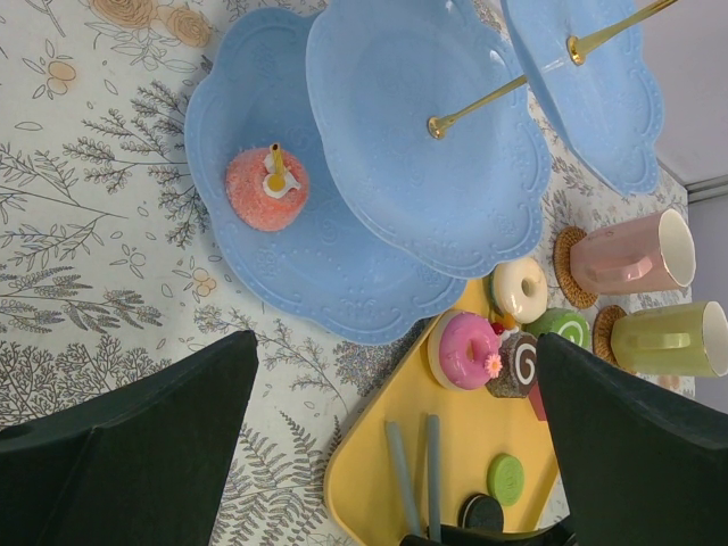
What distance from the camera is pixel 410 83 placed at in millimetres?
291

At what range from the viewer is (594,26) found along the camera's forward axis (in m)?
0.24

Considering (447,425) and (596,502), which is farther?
(447,425)

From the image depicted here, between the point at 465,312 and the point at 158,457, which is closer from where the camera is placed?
the point at 158,457

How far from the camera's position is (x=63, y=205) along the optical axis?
28.1cm

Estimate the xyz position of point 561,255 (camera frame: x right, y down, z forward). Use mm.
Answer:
(229, -21, 550)

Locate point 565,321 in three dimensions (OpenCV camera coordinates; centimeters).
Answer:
(20.1, 4.8, 47.1)

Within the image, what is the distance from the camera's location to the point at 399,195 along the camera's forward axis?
0.28m

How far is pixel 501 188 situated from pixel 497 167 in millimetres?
15

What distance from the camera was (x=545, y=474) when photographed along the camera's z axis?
47.5 cm

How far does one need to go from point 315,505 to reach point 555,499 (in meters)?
0.28

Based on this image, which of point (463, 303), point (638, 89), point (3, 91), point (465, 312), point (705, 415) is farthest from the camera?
point (463, 303)

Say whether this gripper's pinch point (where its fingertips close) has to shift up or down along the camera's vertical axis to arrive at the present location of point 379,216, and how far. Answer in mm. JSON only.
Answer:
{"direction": "up", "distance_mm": 50}

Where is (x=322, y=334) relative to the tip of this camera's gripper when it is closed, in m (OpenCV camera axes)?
(-0.040, 0.025, 0.212)

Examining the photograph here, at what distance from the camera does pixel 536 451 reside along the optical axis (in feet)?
1.55

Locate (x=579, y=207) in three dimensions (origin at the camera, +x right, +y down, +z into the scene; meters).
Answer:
(0.273, -0.083, 0.597)

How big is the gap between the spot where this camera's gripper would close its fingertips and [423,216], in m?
0.15

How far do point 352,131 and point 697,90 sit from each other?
24.57 inches

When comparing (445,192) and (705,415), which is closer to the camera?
(705,415)

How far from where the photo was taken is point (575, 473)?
0.368ft

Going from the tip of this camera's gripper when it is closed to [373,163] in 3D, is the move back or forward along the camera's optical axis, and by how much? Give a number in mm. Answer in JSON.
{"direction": "forward", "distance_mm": 119}

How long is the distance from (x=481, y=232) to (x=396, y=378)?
139mm

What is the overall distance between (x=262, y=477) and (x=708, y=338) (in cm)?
46.0

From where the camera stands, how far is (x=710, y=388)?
747 mm

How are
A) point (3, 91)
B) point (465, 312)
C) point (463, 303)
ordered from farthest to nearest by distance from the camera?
point (463, 303), point (465, 312), point (3, 91)

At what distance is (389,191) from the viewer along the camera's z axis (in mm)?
271

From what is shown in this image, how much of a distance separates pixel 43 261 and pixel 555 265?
0.47m
